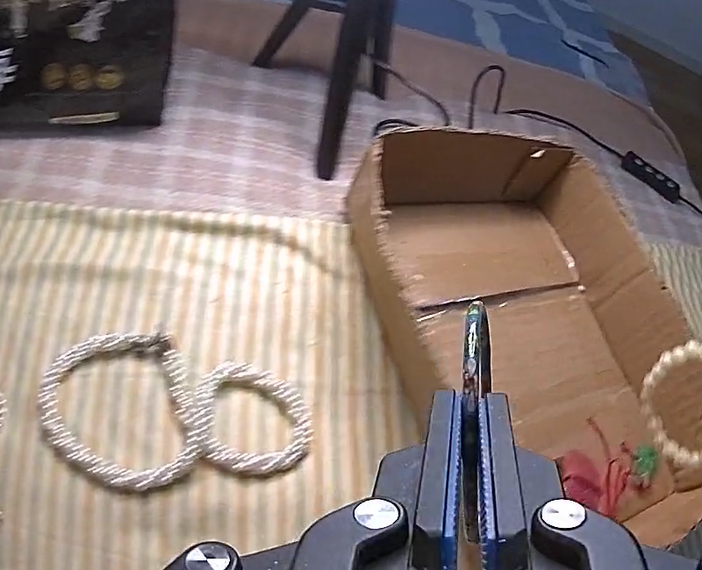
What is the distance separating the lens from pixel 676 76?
1621 millimetres

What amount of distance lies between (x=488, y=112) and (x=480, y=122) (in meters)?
0.022

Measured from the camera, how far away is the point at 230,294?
29.2 centimetres

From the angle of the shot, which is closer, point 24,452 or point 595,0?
point 24,452

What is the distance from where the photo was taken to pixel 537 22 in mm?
660

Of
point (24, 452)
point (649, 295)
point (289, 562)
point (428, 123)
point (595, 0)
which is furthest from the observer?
point (595, 0)

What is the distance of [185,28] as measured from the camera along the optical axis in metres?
0.410

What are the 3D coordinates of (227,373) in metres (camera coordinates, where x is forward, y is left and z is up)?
(0.264, 0.063, -0.043)

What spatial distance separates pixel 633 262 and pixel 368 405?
0.649ft

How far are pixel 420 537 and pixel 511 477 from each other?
0.021 meters

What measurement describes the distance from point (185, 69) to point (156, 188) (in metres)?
0.123

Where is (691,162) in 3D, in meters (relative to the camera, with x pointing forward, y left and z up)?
(1.282, -0.945, 0.350)

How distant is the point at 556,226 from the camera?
38.0 centimetres

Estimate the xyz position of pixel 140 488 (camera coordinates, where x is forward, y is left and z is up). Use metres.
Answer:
(0.222, 0.099, -0.091)

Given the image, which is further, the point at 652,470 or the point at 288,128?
the point at 288,128

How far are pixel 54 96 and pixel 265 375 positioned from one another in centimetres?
22.3

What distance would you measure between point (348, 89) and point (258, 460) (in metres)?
0.235

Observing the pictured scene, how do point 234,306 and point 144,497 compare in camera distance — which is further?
point 234,306

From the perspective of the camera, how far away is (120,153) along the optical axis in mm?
327

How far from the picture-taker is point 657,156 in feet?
1.726

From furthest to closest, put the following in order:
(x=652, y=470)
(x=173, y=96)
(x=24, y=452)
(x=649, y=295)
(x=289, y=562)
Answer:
1. (x=173, y=96)
2. (x=649, y=295)
3. (x=652, y=470)
4. (x=24, y=452)
5. (x=289, y=562)

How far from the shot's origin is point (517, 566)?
6.2cm

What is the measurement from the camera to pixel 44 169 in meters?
0.301
